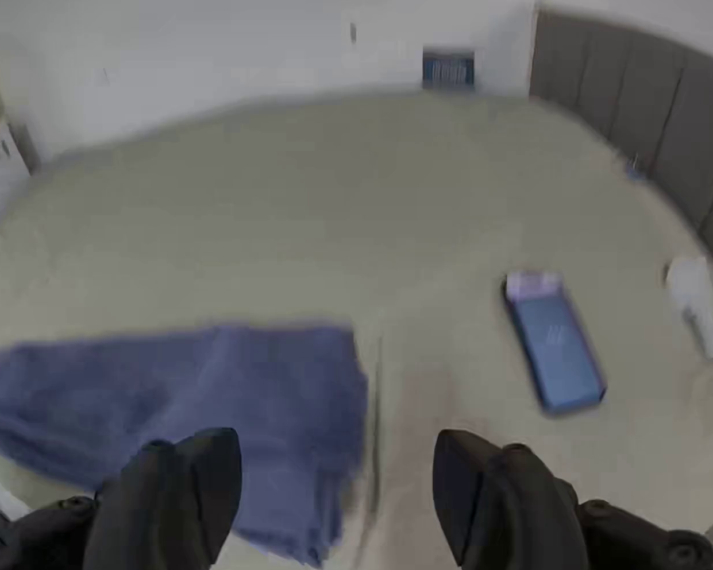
foreground pick, the point at [127, 213] vs the point at [365, 350] = the point at [365, 350]
straight-line distance the point at [127, 213] to the point at [611, 276] = 802 mm
camera range to the point at [126, 147] = 907 mm
closer one (the point at [222, 202], the point at [557, 254]) = the point at [557, 254]
3D distance between the point at [365, 350] and the point at [525, 292] = 187 mm
camera-to-point at [611, 276] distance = 326 mm
the point at [525, 292] distance from viewpoint = 329 mm
